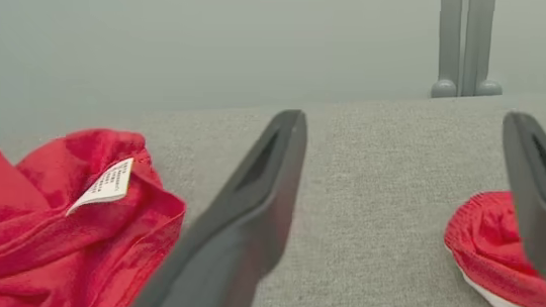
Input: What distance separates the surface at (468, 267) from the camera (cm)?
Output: 23.1 centimetres or so.
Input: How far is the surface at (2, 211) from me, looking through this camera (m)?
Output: Depth: 0.278 metres.
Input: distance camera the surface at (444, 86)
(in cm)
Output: It's 72.7 centimetres away.
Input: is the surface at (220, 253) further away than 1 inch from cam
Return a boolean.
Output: True
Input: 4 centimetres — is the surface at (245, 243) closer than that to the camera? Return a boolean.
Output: False
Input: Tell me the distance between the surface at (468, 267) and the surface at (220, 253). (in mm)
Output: I'd say 189 millimetres.
